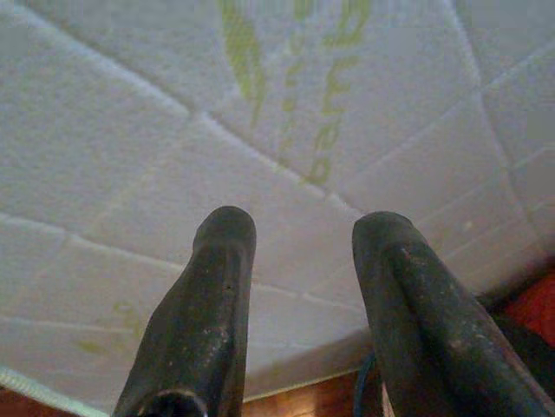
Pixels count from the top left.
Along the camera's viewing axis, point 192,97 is 6.3 inches out.
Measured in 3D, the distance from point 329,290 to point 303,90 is 9.9 inches.
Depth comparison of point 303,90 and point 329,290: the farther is point 329,290.
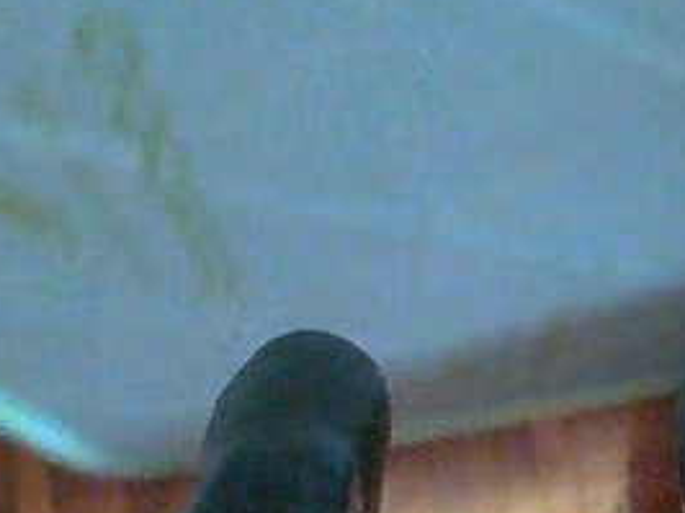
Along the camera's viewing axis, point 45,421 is 20.8 inches out.
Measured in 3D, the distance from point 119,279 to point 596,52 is 7.2 inches.
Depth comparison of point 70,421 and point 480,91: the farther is point 70,421.
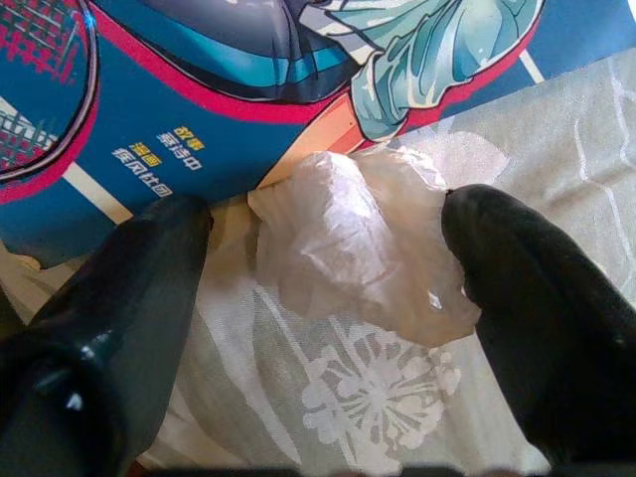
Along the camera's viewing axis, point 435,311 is 3.3 inches out.
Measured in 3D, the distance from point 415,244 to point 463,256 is 0.4 inches.
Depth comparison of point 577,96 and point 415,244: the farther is point 577,96.
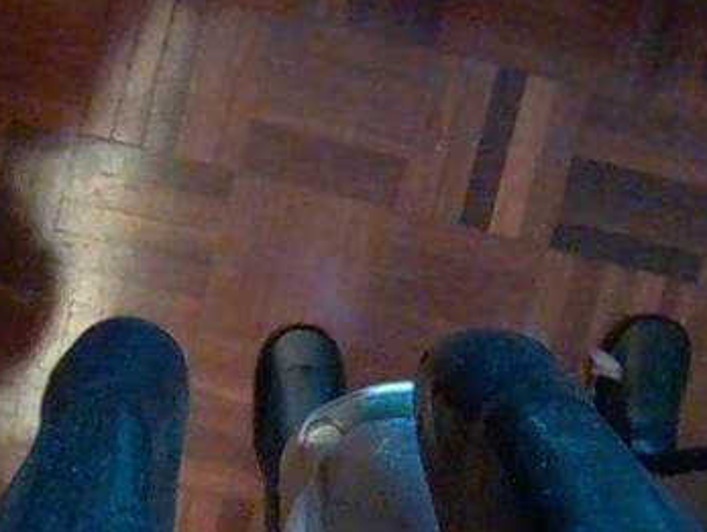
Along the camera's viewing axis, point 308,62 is 25.8 inches out.
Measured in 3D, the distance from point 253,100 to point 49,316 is 9.2 inches.
